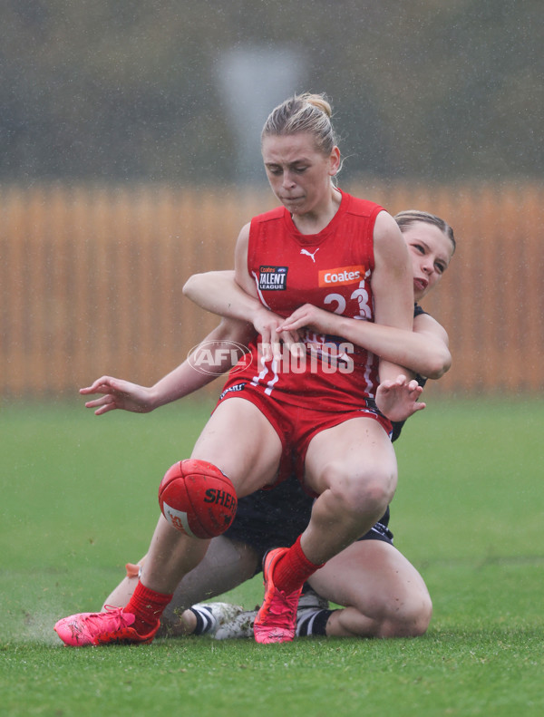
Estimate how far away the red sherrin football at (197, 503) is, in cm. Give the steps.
Edge pixels: (198, 459), (198, 538)
Actual size ~ 15.5 cm
Apparent size = 538 - 459 = 79 px
Focal length ~ 11390 px
Depth = focal length * actual size / apparent size = 11390 * 15.5 / 79 = 2234.7 cm
